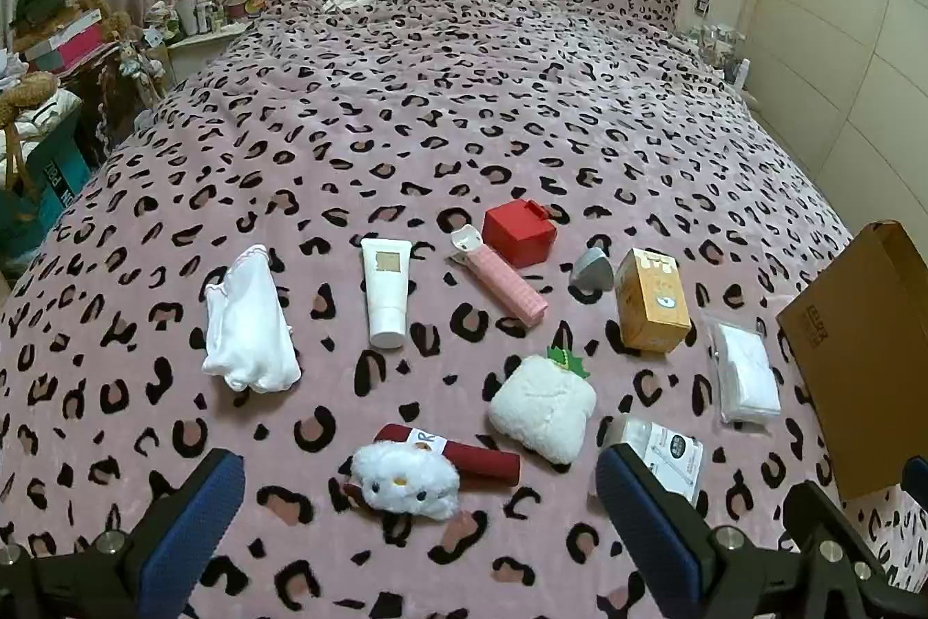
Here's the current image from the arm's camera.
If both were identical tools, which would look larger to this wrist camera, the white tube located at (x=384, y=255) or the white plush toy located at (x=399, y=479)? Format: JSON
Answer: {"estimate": "the white plush toy"}
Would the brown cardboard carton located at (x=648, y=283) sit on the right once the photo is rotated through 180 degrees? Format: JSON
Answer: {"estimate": "no"}
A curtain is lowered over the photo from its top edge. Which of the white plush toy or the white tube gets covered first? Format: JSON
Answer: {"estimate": "the white tube"}
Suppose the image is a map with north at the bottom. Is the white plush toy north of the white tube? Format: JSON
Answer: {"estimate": "yes"}
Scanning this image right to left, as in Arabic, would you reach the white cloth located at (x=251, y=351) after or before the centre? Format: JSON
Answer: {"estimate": "after"}
